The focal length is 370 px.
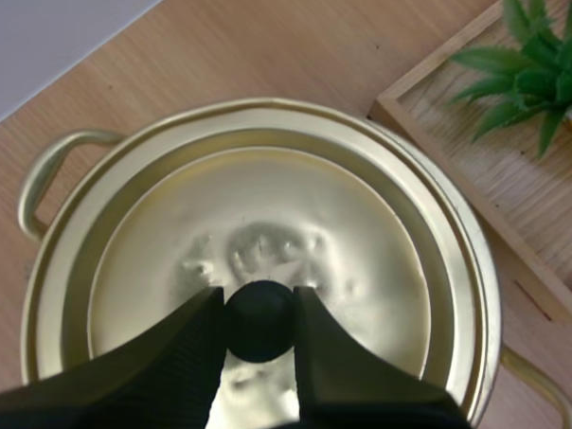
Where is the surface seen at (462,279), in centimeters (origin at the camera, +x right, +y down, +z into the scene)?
(6.9, 2.6, 14.3)

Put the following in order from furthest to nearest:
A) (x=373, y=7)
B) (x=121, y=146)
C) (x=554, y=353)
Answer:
(x=373, y=7) → (x=554, y=353) → (x=121, y=146)

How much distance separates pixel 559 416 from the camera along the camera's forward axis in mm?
199

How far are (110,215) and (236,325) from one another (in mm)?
65

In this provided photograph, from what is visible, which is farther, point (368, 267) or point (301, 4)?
point (301, 4)

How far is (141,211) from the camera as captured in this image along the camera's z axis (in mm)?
147

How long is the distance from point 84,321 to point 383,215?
0.122 m

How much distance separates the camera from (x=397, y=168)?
14.7 centimetres

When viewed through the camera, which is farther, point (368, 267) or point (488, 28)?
point (488, 28)

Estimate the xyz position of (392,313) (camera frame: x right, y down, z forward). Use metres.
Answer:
(0.042, 0.039, 0.145)

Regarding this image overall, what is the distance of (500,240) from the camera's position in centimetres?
19.1

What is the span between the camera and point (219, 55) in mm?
234

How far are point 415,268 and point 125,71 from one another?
21.1 cm

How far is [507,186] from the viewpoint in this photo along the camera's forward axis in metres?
0.207

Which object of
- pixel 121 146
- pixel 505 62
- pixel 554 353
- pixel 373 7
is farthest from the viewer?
pixel 373 7

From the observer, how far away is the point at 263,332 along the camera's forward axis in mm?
120

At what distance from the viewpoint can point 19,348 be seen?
0.218 m

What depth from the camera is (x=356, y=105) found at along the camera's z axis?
22.6 centimetres

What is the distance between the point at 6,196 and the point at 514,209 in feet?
0.992

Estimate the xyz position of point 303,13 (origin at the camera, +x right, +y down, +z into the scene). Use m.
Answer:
(0.011, -0.130, 0.235)

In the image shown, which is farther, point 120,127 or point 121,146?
point 120,127

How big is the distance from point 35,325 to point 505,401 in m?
0.229

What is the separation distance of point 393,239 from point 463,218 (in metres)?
0.030
